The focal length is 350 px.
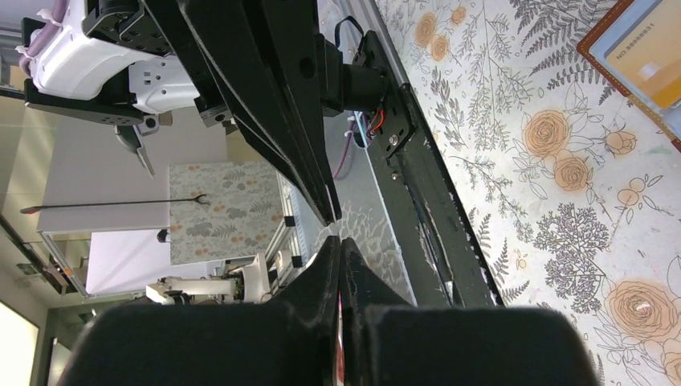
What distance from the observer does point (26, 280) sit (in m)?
3.569

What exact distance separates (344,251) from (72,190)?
247.5 cm

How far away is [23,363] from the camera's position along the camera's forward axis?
3.438 meters

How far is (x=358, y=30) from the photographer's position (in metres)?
0.565

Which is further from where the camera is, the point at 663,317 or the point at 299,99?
the point at 663,317

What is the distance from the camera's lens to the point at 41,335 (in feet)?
11.895

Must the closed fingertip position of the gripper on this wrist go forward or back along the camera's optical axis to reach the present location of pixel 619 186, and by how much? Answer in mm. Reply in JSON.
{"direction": "forward", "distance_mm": 95}

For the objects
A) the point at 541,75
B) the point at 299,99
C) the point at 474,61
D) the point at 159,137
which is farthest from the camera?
the point at 159,137

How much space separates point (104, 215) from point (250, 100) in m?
2.327

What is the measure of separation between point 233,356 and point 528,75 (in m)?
0.348

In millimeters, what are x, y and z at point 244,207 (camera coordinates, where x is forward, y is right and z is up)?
(2297, -657, -72)

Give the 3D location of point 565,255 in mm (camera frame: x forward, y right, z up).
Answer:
(280, 180, -47)

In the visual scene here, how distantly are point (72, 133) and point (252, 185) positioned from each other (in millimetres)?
1128

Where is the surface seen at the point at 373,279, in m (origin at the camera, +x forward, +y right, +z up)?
(0.093, 0.008, -0.022)

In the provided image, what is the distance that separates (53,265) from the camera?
348.5cm

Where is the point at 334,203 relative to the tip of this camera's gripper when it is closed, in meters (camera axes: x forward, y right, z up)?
(0.032, -0.004, 0.015)

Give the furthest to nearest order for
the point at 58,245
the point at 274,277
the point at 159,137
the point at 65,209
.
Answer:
the point at 58,245, the point at 159,137, the point at 65,209, the point at 274,277

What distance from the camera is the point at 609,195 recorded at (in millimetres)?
251

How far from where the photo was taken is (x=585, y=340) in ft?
0.875

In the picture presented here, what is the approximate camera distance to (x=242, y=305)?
33mm

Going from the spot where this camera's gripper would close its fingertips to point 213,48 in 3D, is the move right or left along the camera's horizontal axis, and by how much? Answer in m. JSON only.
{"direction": "left", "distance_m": 0.050}

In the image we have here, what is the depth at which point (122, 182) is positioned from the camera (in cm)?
212.3

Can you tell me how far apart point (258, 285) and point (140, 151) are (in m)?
0.546

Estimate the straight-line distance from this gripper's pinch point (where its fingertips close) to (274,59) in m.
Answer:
0.083

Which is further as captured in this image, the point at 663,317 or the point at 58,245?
the point at 58,245

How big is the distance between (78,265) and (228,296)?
9.327 feet

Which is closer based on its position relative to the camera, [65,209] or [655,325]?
[655,325]
